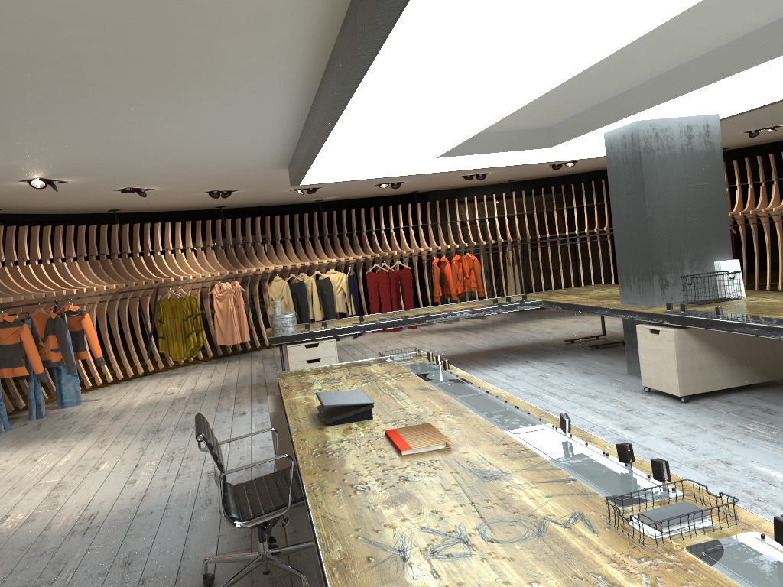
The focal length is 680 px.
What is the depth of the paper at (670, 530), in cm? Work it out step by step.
Opposite edges: (628, 524), (711, 525)
Real size ≈ 22.6 cm
Size in pixels = √((711 - 628)² + (525 - 524)²) = 83 px
Distance = focal length · real size / size in pixels = 680 · 22.6 / 83 = 185.2 cm
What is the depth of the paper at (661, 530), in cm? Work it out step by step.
Opposite edges: (631, 522), (692, 527)
Real size ≈ 16.8 cm
Size in pixels = √((692 - 631)² + (527 - 522)²) = 61 px
Distance = focal length · real size / size in pixels = 680 · 16.8 / 61 = 187.3 cm
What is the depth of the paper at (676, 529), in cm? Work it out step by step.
Opposite edges: (631, 527), (714, 527)
Real size ≈ 22.4 cm
Size in pixels = 714 - 631 = 83 px
Distance = focal length · real size / size in pixels = 680 · 22.4 / 83 = 183.5 cm
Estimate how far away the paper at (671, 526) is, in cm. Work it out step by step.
Opposite edges: (630, 526), (714, 526)
Real size ≈ 22.9 cm
Size in pixels = 714 - 630 = 84 px
Distance = focal length · real size / size in pixels = 680 · 22.9 / 84 = 185.4 cm
